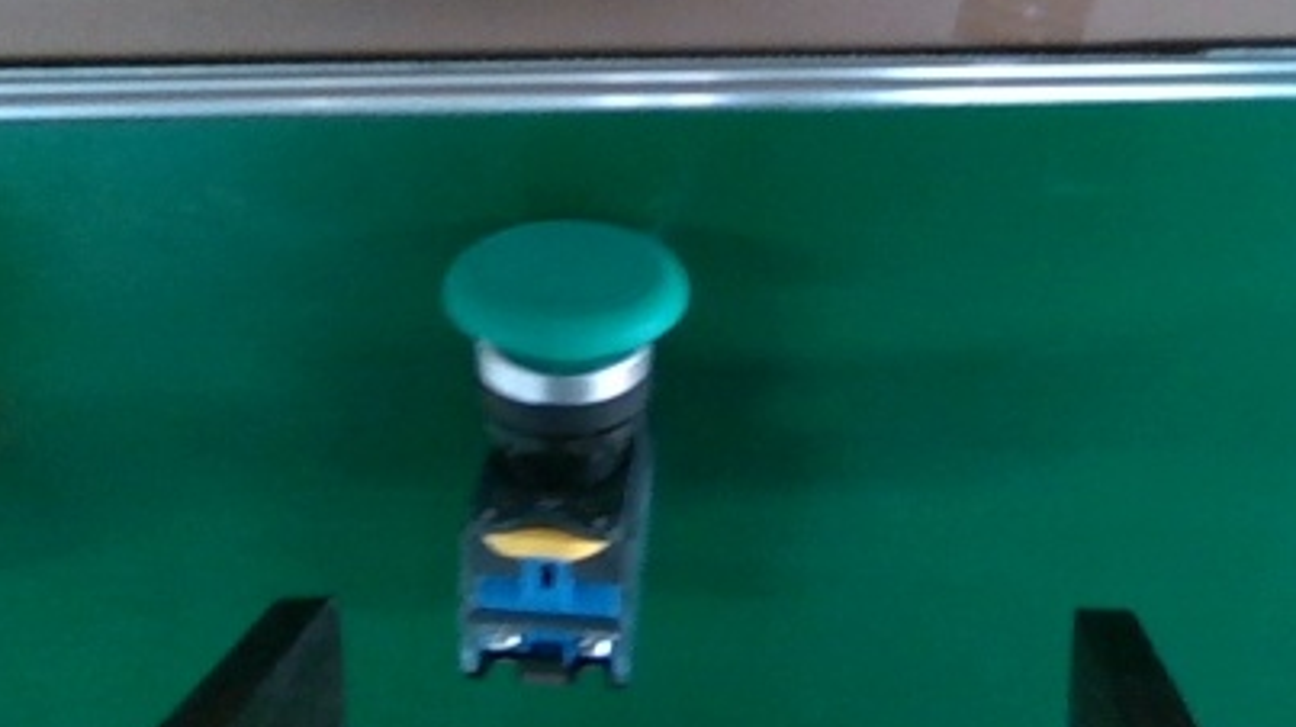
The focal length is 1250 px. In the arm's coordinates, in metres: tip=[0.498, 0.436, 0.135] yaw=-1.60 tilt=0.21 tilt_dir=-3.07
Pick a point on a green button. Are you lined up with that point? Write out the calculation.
Green button: pixel (561, 448)
Spot straight below the gripper: (728, 386)
Gap right in the picture ~ -0.028 m
Gap up in the picture ~ 0.001 m
Picture right, in the arm's axes = (cos(yaw), sin(yaw)) = (cos(-1.60), sin(-1.60)) = (-0.029, -1.000)
Picture up, in the arm's axes = (-sin(yaw), cos(yaw)) = (1.000, -0.029)
Move = gap right * picture right + gap up * picture up = -0.028 * (-0.029, -1.000) + 0.001 * (1.000, -0.029) = (0.002, 0.028) m
Goal = tip + move = (0.498, 0.436) + (0.002, 0.028) = (0.500, 0.464) m
Distance to move = sqrt(0.002**2 + 0.028**2) = 0.028 m
Lined up (within 0.02 m)? 0.028 >= 0.02, so no
